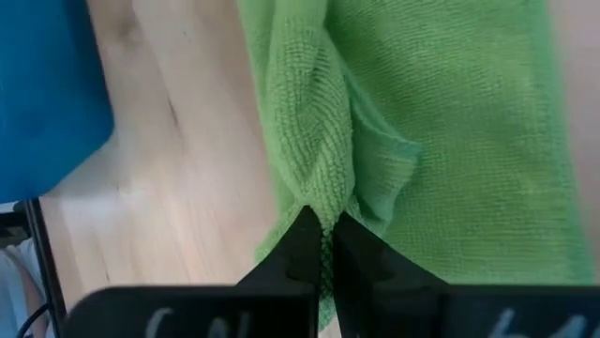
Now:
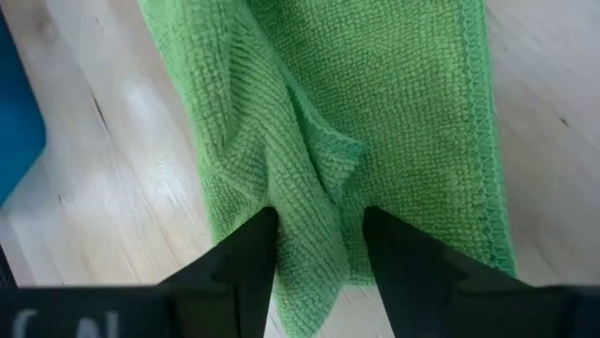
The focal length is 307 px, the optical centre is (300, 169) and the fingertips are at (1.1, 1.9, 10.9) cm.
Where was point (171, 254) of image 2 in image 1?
[225, 253]
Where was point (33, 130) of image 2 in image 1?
[103, 125]
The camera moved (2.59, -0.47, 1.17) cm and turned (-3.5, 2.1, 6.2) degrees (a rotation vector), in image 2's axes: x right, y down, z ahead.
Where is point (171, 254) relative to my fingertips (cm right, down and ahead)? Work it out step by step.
Match in image 1: (225, 253)
Lens distortion: small
Without the rotation = (225, 253) rotated by (3.5, -2.1, -6.2) degrees = (223, 242)
Parallax in x = 223 − 171 = 52 px
Pixels from centre = 223 − 300 = -77 px
Depth = (focal length × move right − pixels from centre × move ahead) ÷ parallax = (307 × 2.59 − (-77) × 1.17) ÷ 52 = (795.13 − (-90.09)) ÷ 52 = 885.22 ÷ 52 = 17.0 cm
Right of the camera = (x − centre x) × depth ÷ focal length = (171 − 300) × 17.0 ÷ 307 = -7.1 cm
Down from the camera = (y − centre y) × depth ÷ focal length = (254 − 169) × 17.0 ÷ 307 = 4.7 cm
From the fingertips = (right, down, depth) − fingertips = (-7.1, 4.7, 17.0) − (1.1, 1.9, 10.9) = (-8.2, 2.8, 6.1) cm
Between the fingers? no
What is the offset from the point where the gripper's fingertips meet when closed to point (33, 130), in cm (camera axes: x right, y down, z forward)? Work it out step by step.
Match in image 1: (103, 125)
Lens distortion: small
Without the rotation = (103, 125) rotated by (3.5, -2.1, -6.2) degrees = (80, 127)
Parallax in x = 80 − 33 = 47 px
Pixels from centre = 80 − 300 = -220 px
Depth = (focal length × move right − pixels from centre × move ahead) ÷ parallax = (307 × 2.59 − (-220) × 1.17) ÷ 47 = (795.13 − (-257.4)) ÷ 47 = 1052.53 ÷ 47 = 22.4 cm
Right of the camera ≈ -19.8 cm
Down from the camera ≈ -2.8 cm
From the fingertips = (right, down, depth) − fingertips = (-19.8, -2.8, 22.4) − (1.1, 1.9, 10.9) = (-20.9, -4.7, 11.5) cm
Between the fingers? no
